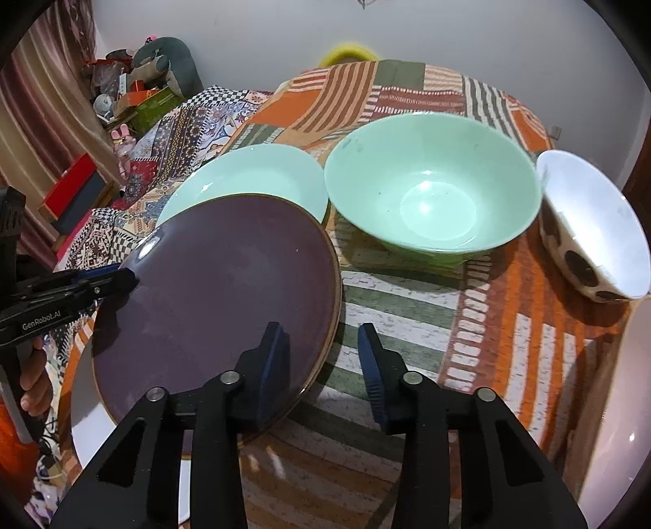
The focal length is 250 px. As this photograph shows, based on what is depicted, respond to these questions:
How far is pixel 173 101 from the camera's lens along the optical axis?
40.77 inches

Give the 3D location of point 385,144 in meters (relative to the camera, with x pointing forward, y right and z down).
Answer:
(0.181, 0.054, -0.102)

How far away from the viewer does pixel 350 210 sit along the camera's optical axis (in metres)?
0.14

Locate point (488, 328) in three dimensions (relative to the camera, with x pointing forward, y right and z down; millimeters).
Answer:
(115, 96, 33)

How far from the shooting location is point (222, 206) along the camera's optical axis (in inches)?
7.35

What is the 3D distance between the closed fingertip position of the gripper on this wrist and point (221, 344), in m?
0.06

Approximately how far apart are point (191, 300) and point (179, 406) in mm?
104

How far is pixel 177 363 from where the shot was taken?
0.13 m

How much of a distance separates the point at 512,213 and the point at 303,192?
0.548 ft

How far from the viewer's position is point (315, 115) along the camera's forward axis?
1.471 ft

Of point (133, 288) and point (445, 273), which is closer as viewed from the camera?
point (445, 273)

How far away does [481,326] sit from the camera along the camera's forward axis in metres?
0.12

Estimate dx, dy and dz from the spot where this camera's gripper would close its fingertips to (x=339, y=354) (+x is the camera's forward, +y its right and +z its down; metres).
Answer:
(0.002, 0.010, 0.009)

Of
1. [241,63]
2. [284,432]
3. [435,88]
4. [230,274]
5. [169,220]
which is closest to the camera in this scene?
[284,432]

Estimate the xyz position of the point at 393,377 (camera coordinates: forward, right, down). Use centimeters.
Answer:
(7.9, 2.6, 3.7)

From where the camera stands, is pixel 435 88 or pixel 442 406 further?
pixel 435 88

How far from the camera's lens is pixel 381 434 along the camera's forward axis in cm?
10.0

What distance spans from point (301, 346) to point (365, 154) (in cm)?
14.9

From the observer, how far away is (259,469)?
106mm

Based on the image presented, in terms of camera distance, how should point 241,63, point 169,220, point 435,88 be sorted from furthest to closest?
1. point 241,63
2. point 435,88
3. point 169,220

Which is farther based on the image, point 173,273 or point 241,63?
point 241,63

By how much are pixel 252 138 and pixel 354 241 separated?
361 mm

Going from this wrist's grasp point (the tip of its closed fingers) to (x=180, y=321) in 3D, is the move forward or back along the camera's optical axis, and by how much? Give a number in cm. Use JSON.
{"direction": "forward", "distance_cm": 2.2}

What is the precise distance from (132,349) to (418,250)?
0.639 ft

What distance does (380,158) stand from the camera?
18.3cm

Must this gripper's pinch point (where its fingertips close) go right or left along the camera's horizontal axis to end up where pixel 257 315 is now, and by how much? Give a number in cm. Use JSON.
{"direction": "left", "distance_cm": 3.6}

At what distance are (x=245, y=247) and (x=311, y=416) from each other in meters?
0.12
